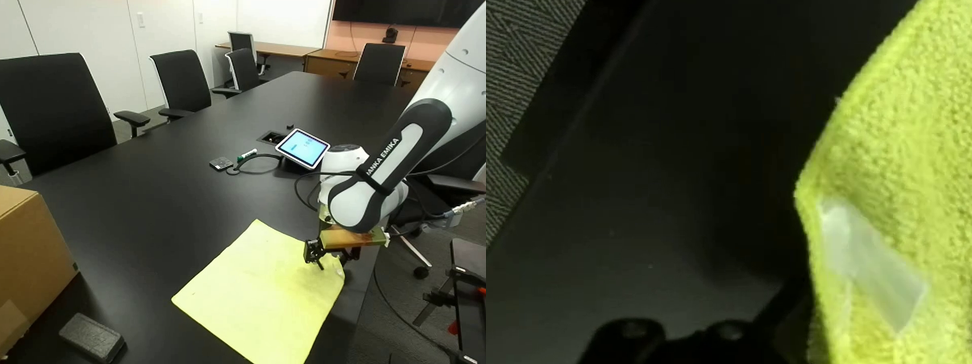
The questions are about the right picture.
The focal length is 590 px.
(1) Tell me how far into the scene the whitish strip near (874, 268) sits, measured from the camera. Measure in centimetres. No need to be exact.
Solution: About 15 cm
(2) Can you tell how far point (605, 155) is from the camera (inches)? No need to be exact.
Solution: About 6 in
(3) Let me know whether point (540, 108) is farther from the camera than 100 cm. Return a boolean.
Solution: False
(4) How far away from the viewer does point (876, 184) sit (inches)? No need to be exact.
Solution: About 6 in
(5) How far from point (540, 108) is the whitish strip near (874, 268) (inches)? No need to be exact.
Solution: About 31 in
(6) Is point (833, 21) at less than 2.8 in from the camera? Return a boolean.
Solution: False
